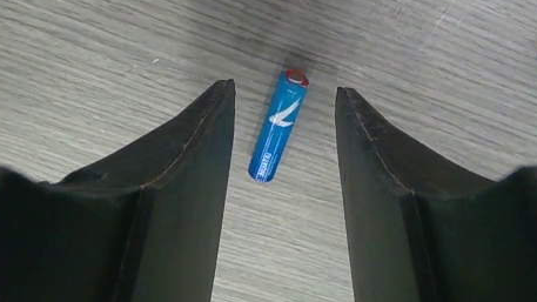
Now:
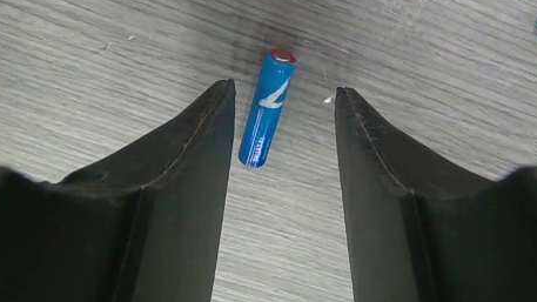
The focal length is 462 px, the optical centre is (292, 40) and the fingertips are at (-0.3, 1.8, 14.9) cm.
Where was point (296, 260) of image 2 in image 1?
[308, 272]
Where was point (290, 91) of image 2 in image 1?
[304, 111]
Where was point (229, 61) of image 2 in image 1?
[249, 84]
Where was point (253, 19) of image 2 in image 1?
[273, 45]
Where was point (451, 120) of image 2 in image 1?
[458, 139]
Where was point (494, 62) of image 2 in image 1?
[500, 86]
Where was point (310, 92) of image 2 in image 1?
[325, 113]
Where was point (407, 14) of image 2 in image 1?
[418, 41]
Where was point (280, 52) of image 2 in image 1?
[294, 74]
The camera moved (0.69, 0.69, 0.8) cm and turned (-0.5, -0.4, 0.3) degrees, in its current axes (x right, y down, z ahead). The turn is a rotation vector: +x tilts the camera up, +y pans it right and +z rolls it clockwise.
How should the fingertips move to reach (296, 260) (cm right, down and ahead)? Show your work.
Same point in image 1: (308, 272)
Lens distortion: small
With the camera's turn undone = (308, 272) rotated by (0.5, 0.4, -0.3) degrees = (312, 267)
Shift in x = 312 - 296 = 16 px
Pixels from centre = 312 - 292 = 20 px
Depth = (focal length · move right - pixels from centre · move ahead) / shift = (462 · 0.69 - 20 · 0.8) / 16 = (318.78 - 16) / 16 = 302.78 / 16 = 18.9 cm
Right of the camera = (x - centre x) · depth / focal length = (296 - 292) · 18.9 / 462 = 0.2 cm
Down from the camera = (y - centre y) · depth / focal length = (260 - 40) · 18.9 / 462 = 9.0 cm
From the fingertips = (right, down, depth) - fingertips = (0.2, 9.0, 18.9) - (-0.3, 1.8, 14.9) = (0.5, 7.2, 4.0) cm
Is that point where the fingertips would close? no
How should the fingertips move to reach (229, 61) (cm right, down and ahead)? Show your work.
Same point in image 1: (249, 84)
Lens distortion: small
With the camera's turn undone = (249, 84) rotated by (0.5, 0.4, -0.3) degrees = (253, 80)
Shift in x = 253 - 229 = 24 px
Pixels from centre = 253 - 292 = -39 px
Depth = (focal length · move right - pixels from centre · move ahead) / shift = (462 · 0.69 - (-39) · 0.8) / 24 = (318.78 - (-31.2)) / 24 = 349.98 / 24 = 14.6 cm
Right of the camera = (x - centre x) · depth / focal length = (229 - 292) · 14.6 / 462 = -2.0 cm
Down from the camera = (y - centre y) · depth / focal length = (61 - 40) · 14.6 / 462 = 0.7 cm
From the fingertips = (right, down, depth) - fingertips = (-2.0, 0.7, 14.6) - (-0.3, 1.8, 14.9) = (-1.7, -1.1, -0.3) cm
Is that point where the fingertips would close? maybe
